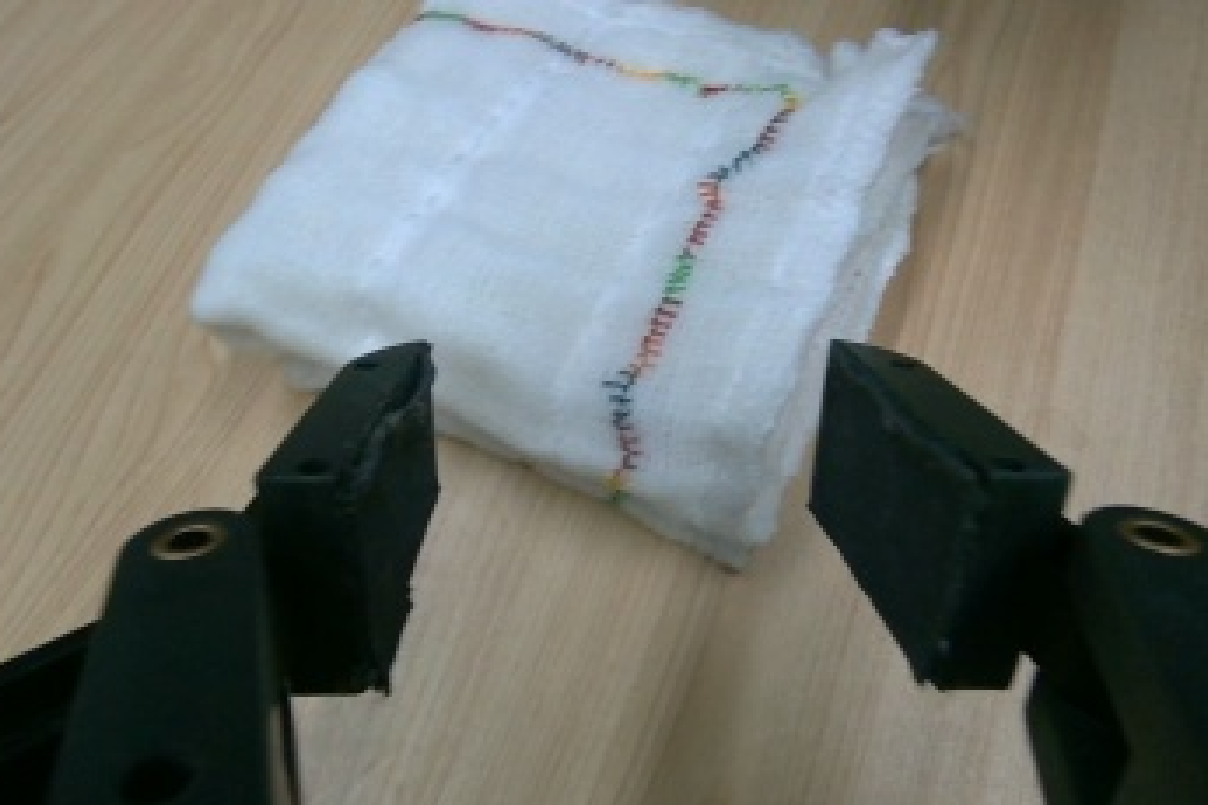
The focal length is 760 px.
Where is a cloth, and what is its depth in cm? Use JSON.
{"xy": [589, 197], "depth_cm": 16.6}
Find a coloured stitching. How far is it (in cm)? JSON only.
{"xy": [621, 383], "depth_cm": 14.7}
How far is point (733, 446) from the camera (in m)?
0.141
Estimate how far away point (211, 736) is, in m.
0.053
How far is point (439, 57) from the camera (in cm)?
18.7
